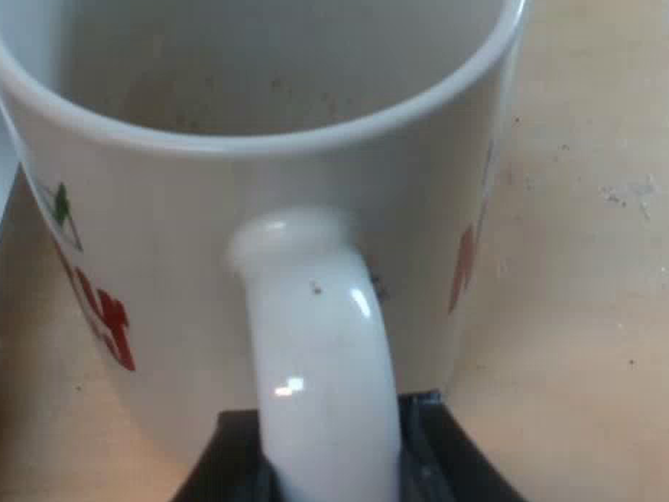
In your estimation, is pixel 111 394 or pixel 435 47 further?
pixel 111 394

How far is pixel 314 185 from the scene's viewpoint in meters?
0.120

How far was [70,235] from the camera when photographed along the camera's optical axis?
13.4 cm

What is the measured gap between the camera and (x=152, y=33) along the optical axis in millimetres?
174

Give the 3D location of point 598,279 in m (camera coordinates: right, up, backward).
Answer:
(0.063, -0.007, -0.211)

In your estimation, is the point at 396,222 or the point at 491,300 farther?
the point at 491,300

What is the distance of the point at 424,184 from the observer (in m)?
0.134

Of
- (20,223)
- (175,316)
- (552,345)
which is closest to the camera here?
(175,316)

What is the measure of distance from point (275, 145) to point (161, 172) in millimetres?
15

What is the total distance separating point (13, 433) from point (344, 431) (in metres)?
0.126

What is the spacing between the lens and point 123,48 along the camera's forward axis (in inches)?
6.74

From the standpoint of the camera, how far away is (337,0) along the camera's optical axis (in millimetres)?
171

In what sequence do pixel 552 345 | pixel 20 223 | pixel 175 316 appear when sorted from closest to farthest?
pixel 175 316 → pixel 552 345 → pixel 20 223

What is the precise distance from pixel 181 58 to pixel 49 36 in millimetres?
31

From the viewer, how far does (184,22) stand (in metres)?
0.176

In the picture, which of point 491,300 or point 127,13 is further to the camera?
point 491,300

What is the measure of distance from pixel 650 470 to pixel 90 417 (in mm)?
120

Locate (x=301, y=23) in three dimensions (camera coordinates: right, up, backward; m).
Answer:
(-0.007, 0.045, -0.177)

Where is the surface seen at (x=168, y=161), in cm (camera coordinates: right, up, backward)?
(-2.1, 1.1, -11.3)

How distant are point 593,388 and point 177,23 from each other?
0.379 ft

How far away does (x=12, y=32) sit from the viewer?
14.3cm

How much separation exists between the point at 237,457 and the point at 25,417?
12.2cm

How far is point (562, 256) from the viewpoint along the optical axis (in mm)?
217
